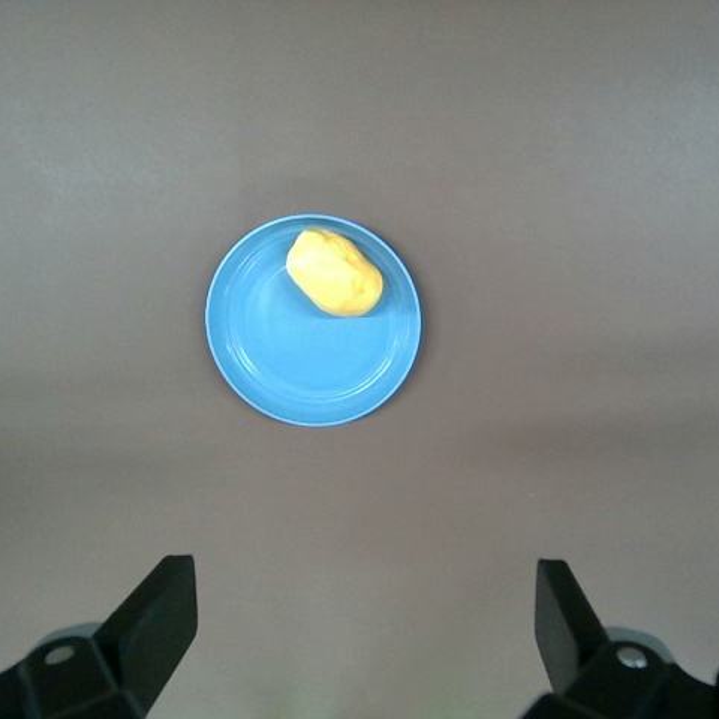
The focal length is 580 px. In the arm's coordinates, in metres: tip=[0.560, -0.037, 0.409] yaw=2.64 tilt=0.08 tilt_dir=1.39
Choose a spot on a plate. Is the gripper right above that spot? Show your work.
Plate: pixel (309, 360)
Spot straight below the gripper: (383, 345)
Error right in the image ≈ -0.072 m
Error up in the image ≈ -0.013 m
Image right, in the arm's axes = (cos(yaw), sin(yaw)) = (cos(2.64), sin(2.64)) = (-0.877, 0.481)
Image up, in the arm's axes = (-sin(yaw), cos(yaw)) = (-0.481, -0.877)
Move = error right × image right + error up × image up = -0.072 × (-0.877, 0.481) + (-0.013) × (-0.481, -0.877) = (0.069, -0.023) m
Target = tip + move = (0.560, -0.037) + (0.069, -0.023) = (0.629, -0.060) m
Length of the move = √(0.069² + (-0.023)²) = 0.073 m
Lined up (within 0.02 m)? 0.073 ≥ 0.02, so no
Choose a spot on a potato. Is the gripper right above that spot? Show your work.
Potato: pixel (334, 273)
Spot straight below the gripper: (383, 345)
Error right in the image ≈ -0.040 m
Error up in the image ≈ 0.071 m
Image right, in the arm's axes = (cos(yaw), sin(yaw)) = (cos(2.64), sin(2.64)) = (-0.877, 0.481)
Image up, in the arm's axes = (-sin(yaw), cos(yaw)) = (-0.481, -0.877)
Move = error right × image right + error up × image up = -0.040 × (-0.877, 0.481) + 0.071 × (-0.481, -0.877) = (0.001, -0.082) m
Target = tip + move = (0.560, -0.037) + (0.001, -0.082) = (0.561, -0.119) m
Length of the move = √(0.001² + (-0.082)²) = 0.082 m
Lined up (within 0.02 m)? 0.082 ≥ 0.02, so no
